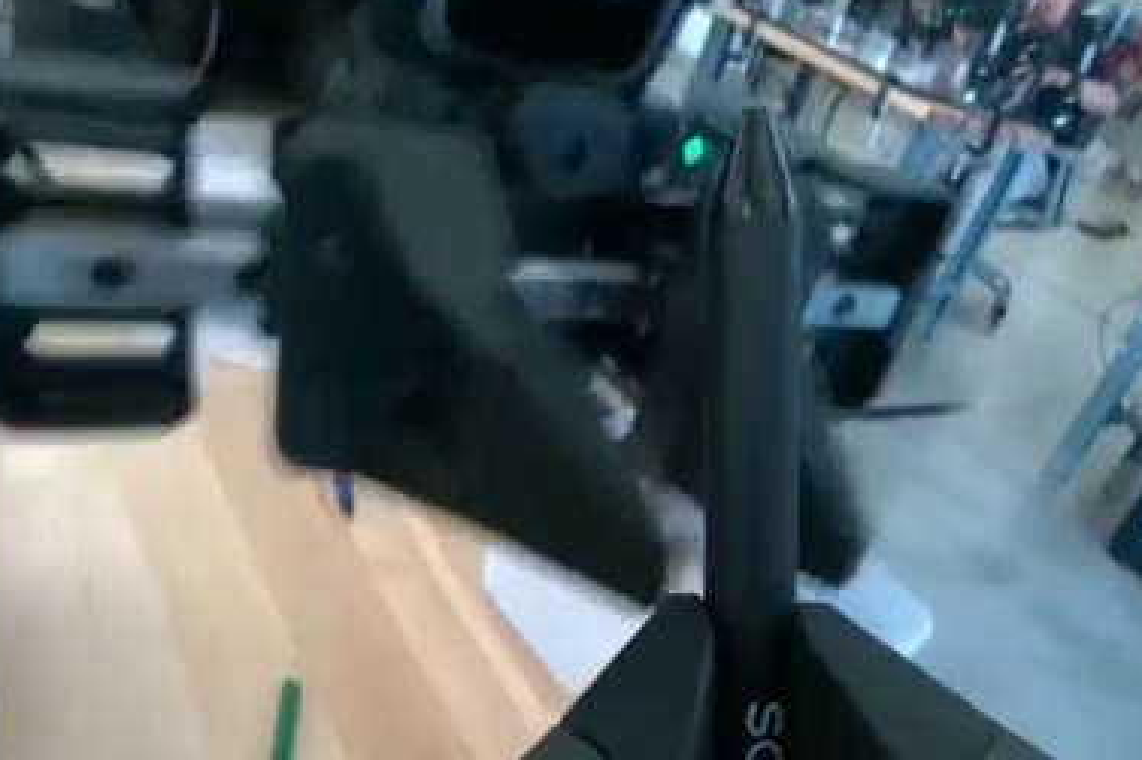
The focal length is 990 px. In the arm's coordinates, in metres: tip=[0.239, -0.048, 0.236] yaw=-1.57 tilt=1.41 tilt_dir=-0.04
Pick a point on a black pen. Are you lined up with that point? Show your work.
Black pen: pixel (743, 416)
Where the gripper would land if lowered straight down: (738, 667)
Gap right in the image ≈ -0.008 m
Gap up in the image ≈ 0.007 m
Image right, in the arm's axes = (cos(yaw), sin(yaw)) = (cos(-1.57), sin(-1.57)) = (0.001, -1.000)
Image up, in the arm's axes = (-sin(yaw), cos(yaw)) = (1.000, 0.001)
Move = gap right × image right + gap up × image up = -0.008 × (0.001, -1.000) + 0.007 × (1.000, 0.001) = (0.007, 0.008) m
Target = tip + move = (0.239, -0.048) + (0.007, 0.008) = (0.246, -0.040) m
Distance to move = √(0.007² + 0.008²) = 0.011 m
Lined up (within 0.02 m)? 0.011 < 0.02, so yes
